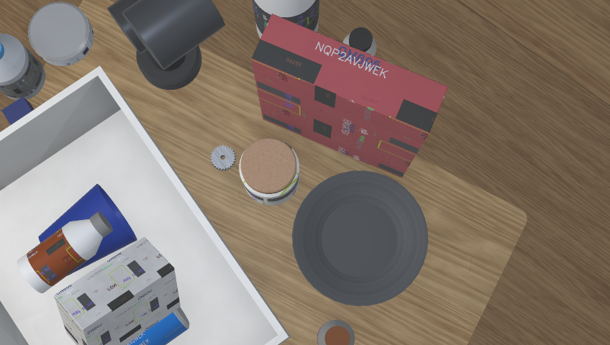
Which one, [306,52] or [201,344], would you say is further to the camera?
[201,344]

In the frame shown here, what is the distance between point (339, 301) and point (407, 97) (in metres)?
0.351

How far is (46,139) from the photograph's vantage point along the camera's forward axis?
49.27 inches

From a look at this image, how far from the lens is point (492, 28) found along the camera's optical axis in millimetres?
1355

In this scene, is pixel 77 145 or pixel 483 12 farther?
pixel 483 12

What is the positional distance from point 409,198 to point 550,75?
271mm

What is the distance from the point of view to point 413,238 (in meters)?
1.289

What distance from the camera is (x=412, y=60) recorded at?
1.347 metres

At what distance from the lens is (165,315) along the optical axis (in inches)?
47.00

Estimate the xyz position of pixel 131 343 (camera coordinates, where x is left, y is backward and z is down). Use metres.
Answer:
(0.218, -1.208, 0.216)

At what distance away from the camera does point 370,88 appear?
1.032 meters

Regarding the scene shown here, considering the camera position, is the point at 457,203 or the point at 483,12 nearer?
the point at 457,203

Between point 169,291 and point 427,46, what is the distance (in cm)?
50.2

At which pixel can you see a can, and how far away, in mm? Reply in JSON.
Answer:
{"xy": [60, 34], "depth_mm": 1317}

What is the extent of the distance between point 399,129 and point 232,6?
408 mm

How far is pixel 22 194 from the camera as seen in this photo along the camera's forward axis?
1312 mm

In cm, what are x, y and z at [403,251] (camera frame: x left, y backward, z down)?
(-13.2, -129.3, 10.7)

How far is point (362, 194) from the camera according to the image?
130.6cm

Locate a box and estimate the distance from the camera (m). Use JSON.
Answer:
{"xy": [343, 96], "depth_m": 1.031}
